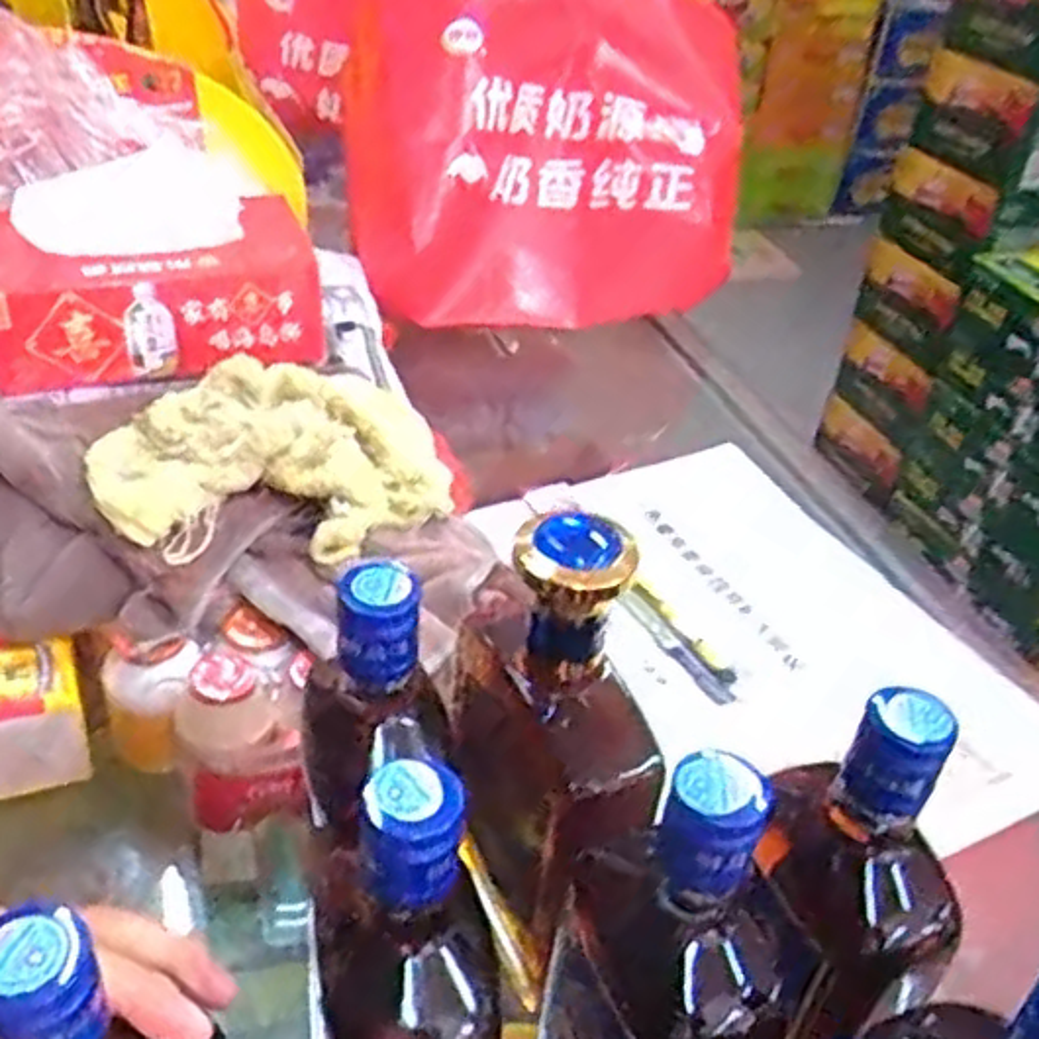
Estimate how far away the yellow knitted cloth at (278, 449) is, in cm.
57.9
